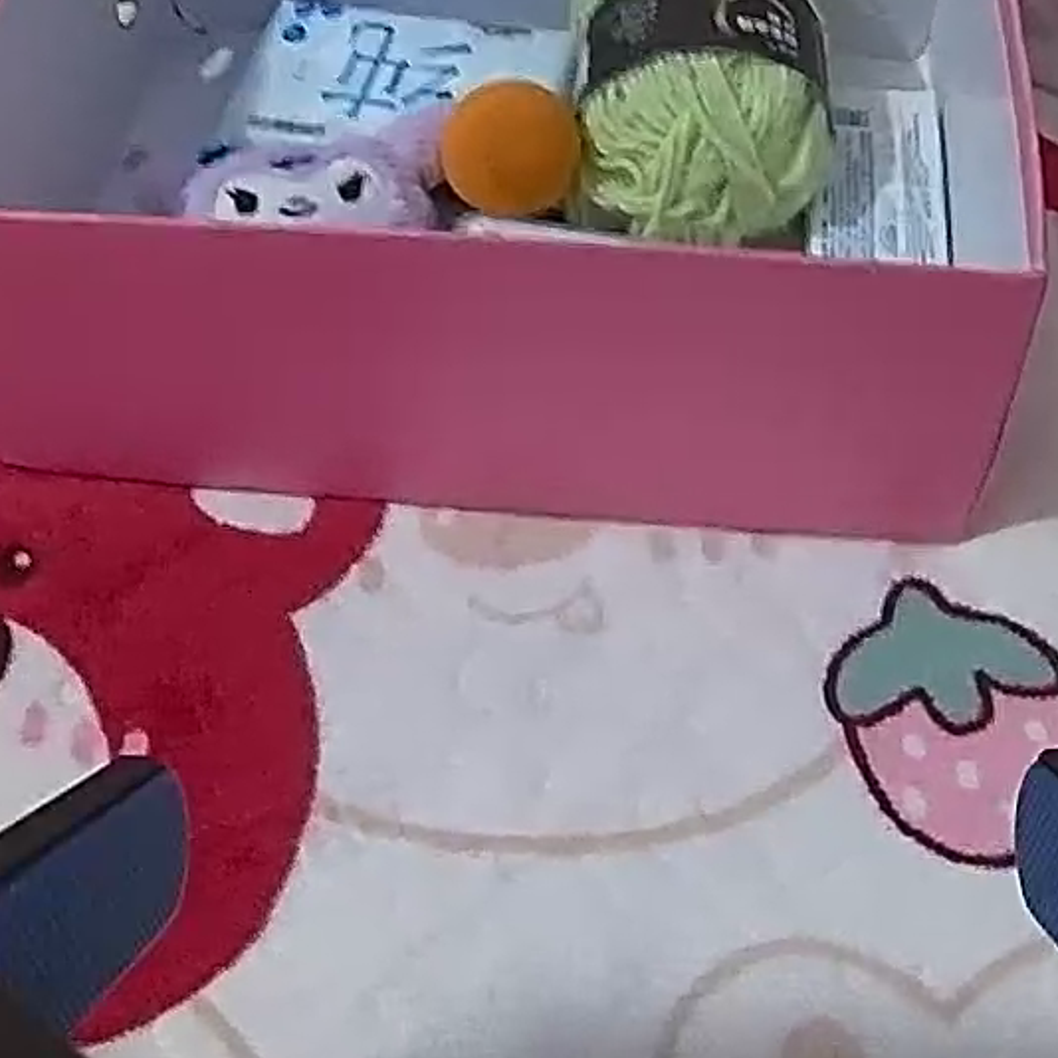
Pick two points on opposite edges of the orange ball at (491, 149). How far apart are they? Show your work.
Actual size ~ 4.3 cm
Endpoints: (436, 149), (579, 149)
Size in the image = 579 - 436 = 143 px
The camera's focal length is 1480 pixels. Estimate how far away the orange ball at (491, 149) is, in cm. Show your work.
Distance = focal length * actual size / size in the image = 1480 * 4.3 / 143 = 44.5 cm
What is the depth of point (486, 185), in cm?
44.0
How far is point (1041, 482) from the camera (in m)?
0.418
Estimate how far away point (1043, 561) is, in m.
0.402
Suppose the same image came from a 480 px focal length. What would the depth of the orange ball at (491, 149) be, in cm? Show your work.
Distance = focal length * actual size / size in the image = 480 * 4.3 / 143 = 14.4 cm
